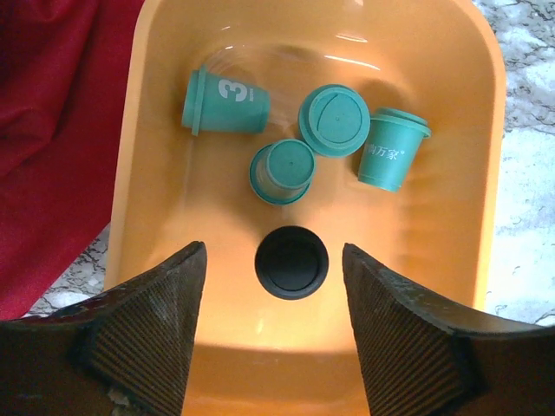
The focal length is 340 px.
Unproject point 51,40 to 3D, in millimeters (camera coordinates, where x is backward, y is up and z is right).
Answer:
(-179, 90, -120)

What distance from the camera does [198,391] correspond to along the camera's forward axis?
19.7 centimetres

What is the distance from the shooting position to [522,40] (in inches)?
8.86

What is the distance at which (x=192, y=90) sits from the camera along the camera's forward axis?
0.166 metres

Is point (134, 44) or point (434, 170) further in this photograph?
point (434, 170)

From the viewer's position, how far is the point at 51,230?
182 mm

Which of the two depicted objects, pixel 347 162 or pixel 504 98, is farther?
pixel 347 162

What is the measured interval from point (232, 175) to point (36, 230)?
111 millimetres

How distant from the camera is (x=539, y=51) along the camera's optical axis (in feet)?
0.743

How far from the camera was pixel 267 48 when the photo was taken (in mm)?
198

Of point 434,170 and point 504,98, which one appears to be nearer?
point 504,98

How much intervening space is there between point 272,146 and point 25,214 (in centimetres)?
14.2

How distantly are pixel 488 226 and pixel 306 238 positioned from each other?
8.2cm

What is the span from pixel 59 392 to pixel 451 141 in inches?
7.34

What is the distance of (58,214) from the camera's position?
0.184 meters

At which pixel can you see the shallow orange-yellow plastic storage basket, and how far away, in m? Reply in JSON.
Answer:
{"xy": [416, 261], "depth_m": 0.194}

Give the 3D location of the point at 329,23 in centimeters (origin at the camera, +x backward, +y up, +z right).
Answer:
(-18.0, 9.9, 2.8)

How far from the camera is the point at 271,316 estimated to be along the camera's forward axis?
20.4 cm
